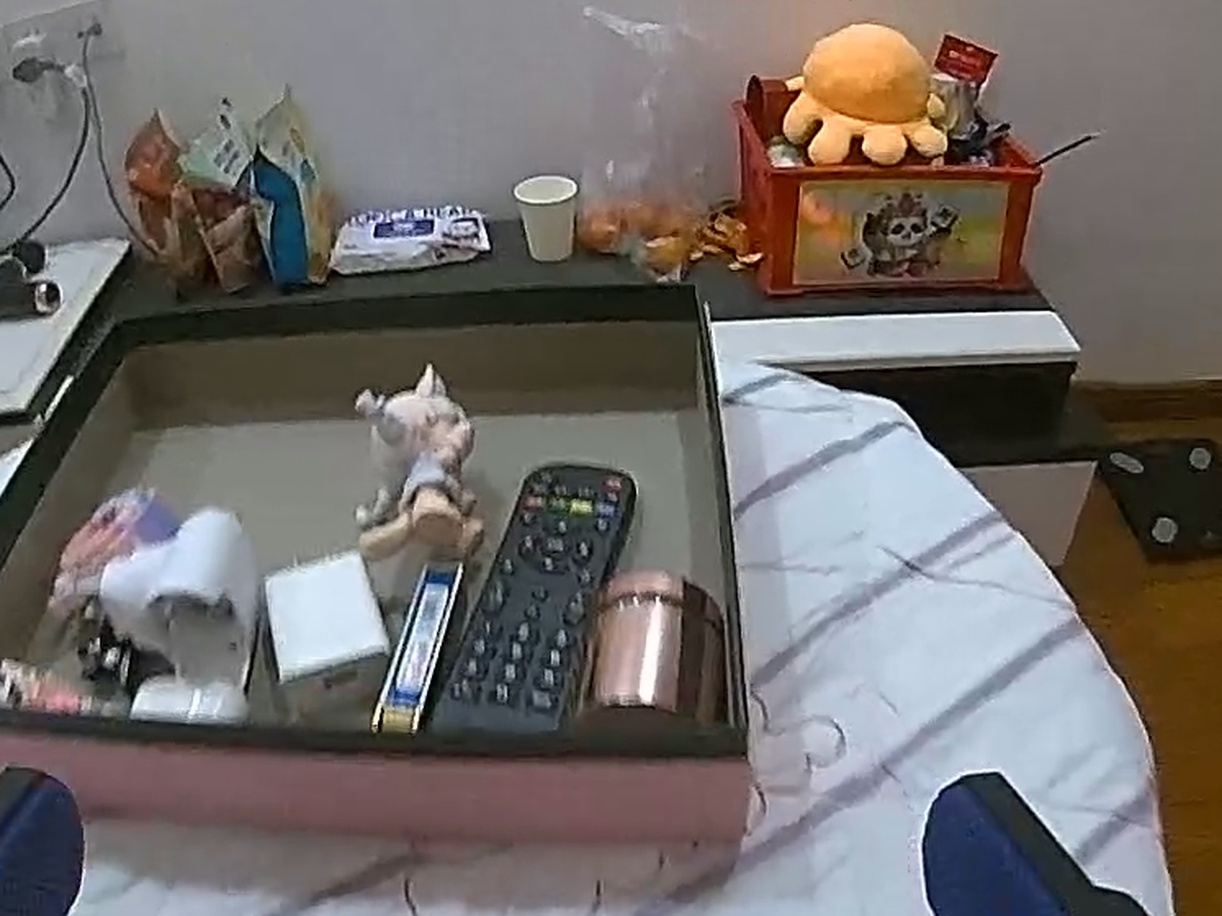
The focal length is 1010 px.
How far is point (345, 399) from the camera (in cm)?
47.7
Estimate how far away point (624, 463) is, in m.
0.429
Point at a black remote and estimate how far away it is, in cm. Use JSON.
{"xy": [542, 599], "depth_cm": 35.6}
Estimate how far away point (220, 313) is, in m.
0.462
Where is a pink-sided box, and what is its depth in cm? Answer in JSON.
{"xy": [350, 790], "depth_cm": 29.1}
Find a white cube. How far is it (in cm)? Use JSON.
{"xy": [324, 622], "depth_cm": 34.9}
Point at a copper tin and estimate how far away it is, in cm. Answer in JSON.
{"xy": [661, 643], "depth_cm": 30.1}
